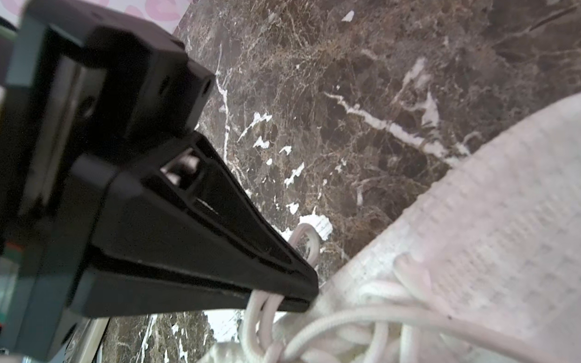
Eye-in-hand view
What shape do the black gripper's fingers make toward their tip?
a tapered wedge
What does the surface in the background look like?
dark brown marble with white veins
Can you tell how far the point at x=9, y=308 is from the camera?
9.4 cm.
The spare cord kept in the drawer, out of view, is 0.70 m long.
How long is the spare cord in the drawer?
0.70 m
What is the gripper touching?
a white cord, like a lace
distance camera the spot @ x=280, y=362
9.9 cm.
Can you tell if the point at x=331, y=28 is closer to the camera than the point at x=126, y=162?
Nope.
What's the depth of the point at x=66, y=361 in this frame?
35.6 cm.
